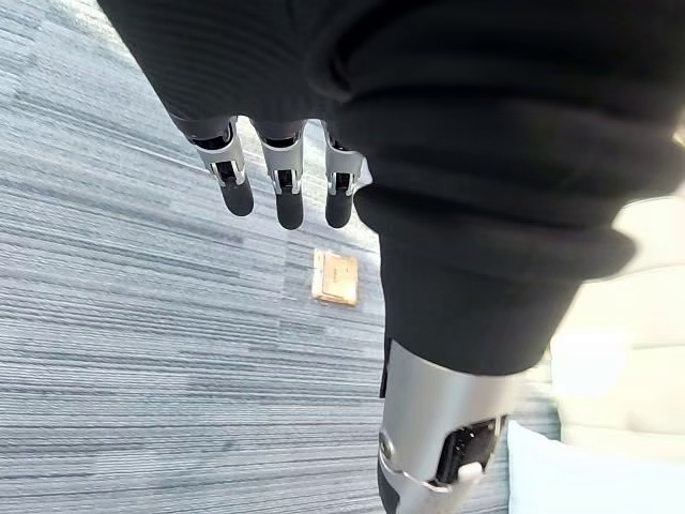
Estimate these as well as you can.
> Give the depth of the spot at pixel column 532, row 482 relative to the camera.
79.9 centimetres
> Depth estimate for the spot at pixel column 558, row 458, please.
80.0 centimetres
> What is the distance between the camera and the spot at pixel column 359, row 391?
61.8 centimetres
